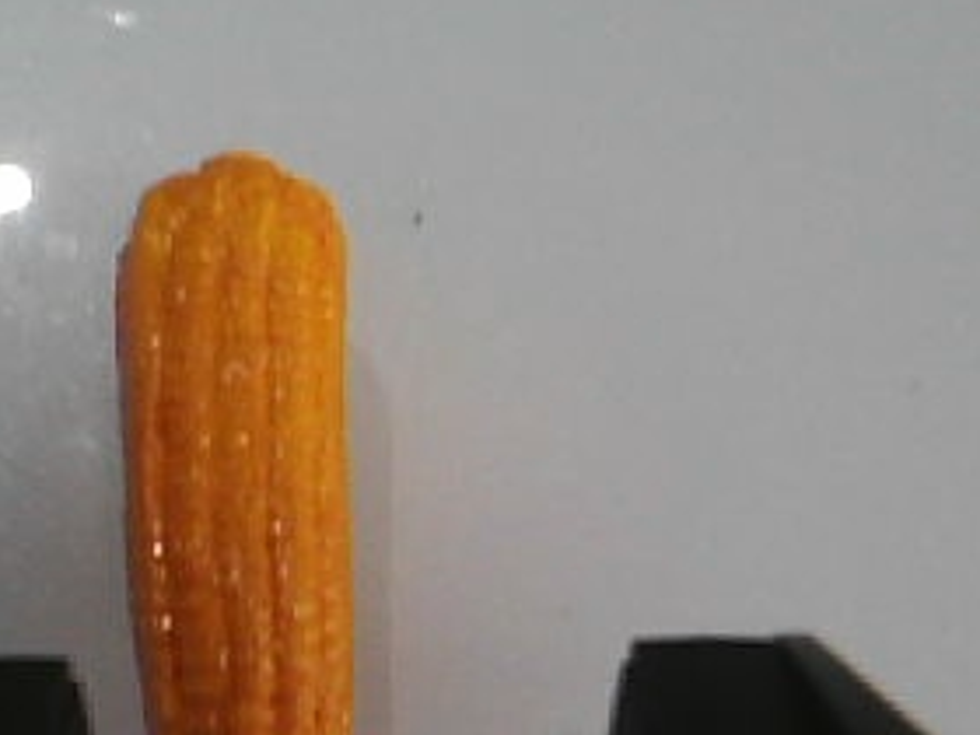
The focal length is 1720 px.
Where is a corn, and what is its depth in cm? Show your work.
Pixel: (236, 260)
Opposite edges: (128, 529), (348, 524)
Apparent span = √((348 - 128)² + (529 - 524)²) = 220 px
Actual span ≈ 4.0 cm
Distance = focal length × actual span / apparent span = 1720 × 4.0 / 220 = 31.3 cm
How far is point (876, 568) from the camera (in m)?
0.343
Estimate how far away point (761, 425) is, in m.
0.357
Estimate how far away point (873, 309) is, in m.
0.369
